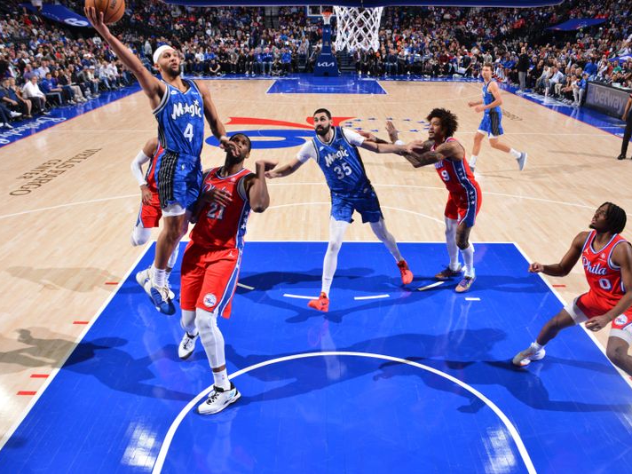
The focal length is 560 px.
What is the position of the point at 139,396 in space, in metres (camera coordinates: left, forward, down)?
(1.29, 4.09, 1.17)

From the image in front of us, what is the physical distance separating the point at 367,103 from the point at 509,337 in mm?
13645

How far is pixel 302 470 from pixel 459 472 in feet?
3.15

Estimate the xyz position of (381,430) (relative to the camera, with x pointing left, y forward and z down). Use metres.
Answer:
(-0.44, 3.75, 1.30)

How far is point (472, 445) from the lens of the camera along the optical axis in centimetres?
361

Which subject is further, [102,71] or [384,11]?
[384,11]

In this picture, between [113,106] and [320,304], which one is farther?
[113,106]

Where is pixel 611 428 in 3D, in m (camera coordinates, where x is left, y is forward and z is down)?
(-2.02, 3.78, 1.31)

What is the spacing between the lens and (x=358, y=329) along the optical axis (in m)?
4.97

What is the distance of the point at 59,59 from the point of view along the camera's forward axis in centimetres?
1846

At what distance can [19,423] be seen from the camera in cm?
379

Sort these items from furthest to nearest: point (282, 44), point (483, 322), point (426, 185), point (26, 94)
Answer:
point (282, 44), point (26, 94), point (426, 185), point (483, 322)

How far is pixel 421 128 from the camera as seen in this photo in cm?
1376

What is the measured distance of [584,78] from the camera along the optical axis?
58.6 feet

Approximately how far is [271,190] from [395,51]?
774 inches

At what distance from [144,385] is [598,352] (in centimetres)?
370

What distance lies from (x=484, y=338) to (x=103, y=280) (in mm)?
3905

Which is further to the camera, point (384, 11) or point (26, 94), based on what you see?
point (384, 11)

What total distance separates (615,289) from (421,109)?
13532 millimetres

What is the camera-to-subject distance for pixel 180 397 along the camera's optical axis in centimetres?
408

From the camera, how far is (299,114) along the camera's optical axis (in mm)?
15278

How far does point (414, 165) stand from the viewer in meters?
4.96

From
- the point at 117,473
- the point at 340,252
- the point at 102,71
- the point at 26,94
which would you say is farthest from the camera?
the point at 102,71
